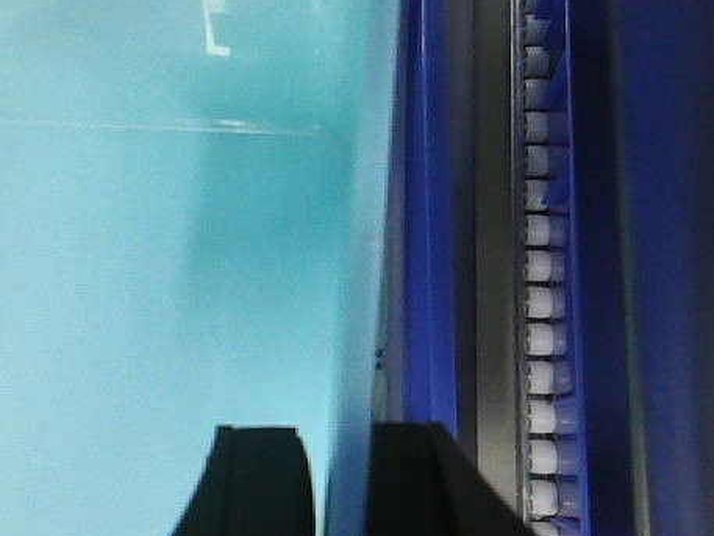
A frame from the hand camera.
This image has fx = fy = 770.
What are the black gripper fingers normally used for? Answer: They are used to grasp and hold objects.
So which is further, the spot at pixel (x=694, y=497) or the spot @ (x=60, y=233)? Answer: The spot @ (x=60, y=233).
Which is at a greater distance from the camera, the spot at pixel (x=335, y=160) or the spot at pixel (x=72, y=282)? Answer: The spot at pixel (x=335, y=160).
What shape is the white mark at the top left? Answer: Roughly L-shaped
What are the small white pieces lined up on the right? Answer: Small rollers
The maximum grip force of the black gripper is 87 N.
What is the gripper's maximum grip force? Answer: 87 N
